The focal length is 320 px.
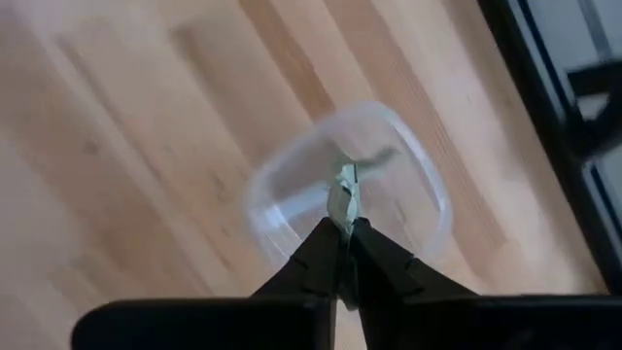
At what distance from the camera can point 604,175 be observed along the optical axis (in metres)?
0.22

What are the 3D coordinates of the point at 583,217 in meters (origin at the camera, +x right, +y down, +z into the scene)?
(0.205, 0.032, 0.240)

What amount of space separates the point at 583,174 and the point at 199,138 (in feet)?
0.84

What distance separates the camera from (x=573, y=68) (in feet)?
0.71

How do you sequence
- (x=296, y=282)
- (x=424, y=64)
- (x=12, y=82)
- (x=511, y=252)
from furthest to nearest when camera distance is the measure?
1. (x=511, y=252)
2. (x=424, y=64)
3. (x=12, y=82)
4. (x=296, y=282)

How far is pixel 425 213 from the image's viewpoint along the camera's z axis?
20.8 centimetres

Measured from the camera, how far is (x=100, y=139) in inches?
6.23

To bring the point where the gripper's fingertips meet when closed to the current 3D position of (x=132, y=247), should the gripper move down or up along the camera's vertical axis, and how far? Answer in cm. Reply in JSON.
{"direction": "down", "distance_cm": 1.9}

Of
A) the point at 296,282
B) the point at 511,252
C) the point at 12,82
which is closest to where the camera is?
the point at 296,282

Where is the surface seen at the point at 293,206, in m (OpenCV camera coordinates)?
(-0.013, 0.018, 0.185)

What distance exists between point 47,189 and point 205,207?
75mm

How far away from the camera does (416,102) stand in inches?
7.94

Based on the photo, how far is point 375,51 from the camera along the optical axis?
0.19m

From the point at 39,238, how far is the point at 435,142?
0.23 metres

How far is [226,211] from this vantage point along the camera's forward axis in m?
0.18

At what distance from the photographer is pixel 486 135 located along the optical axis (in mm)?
217

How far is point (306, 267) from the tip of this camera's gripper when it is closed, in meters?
0.04

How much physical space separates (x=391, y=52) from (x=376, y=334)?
17.0 centimetres

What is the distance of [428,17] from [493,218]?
5.64 inches

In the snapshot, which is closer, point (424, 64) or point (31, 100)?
point (31, 100)

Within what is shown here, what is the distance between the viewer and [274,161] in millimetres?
181

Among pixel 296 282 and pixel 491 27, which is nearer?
pixel 296 282

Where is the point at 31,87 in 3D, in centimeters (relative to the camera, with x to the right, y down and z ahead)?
(-13.7, -4.2, 15.0)

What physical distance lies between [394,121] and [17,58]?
0.20 meters

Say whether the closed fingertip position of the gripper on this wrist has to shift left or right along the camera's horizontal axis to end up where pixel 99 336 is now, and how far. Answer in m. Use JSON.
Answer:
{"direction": "left", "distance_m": 0.036}

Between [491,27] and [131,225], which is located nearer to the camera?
[131,225]

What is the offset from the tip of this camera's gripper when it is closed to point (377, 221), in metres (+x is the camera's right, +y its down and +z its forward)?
(0.028, 0.010, 0.091)
